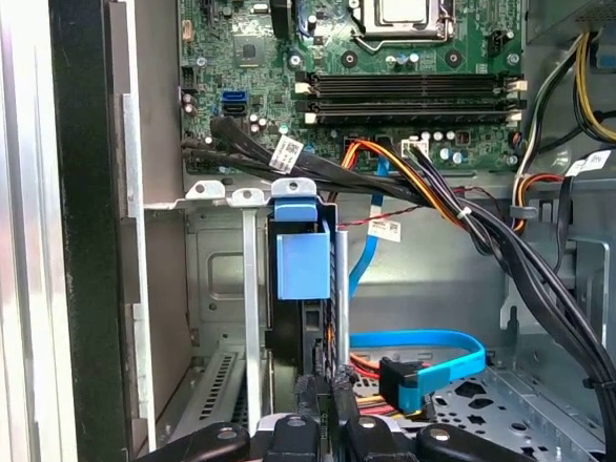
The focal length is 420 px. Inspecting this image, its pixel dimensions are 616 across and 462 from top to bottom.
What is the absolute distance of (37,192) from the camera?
310 mm

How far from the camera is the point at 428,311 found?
33.1 centimetres

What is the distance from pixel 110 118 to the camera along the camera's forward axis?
5.56 inches

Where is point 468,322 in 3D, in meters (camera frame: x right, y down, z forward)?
(0.127, 0.073, 0.333)

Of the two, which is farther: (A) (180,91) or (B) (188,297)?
(B) (188,297)

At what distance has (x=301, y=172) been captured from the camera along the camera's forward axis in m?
0.24

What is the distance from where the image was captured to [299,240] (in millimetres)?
163

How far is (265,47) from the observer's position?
292 millimetres

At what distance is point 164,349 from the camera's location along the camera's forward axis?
24.4 centimetres

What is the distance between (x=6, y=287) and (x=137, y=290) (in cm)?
23.7

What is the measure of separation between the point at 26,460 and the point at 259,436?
32.9 cm

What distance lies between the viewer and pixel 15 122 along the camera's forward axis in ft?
1.00

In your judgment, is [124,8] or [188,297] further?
[188,297]

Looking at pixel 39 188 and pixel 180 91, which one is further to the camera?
pixel 39 188

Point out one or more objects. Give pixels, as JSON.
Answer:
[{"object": "blue data cable", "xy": [425, 338]}]

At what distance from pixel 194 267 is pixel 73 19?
20.3 cm

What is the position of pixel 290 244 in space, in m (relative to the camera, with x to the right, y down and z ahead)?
(-0.007, 0.005, 0.163)

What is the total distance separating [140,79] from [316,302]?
151mm
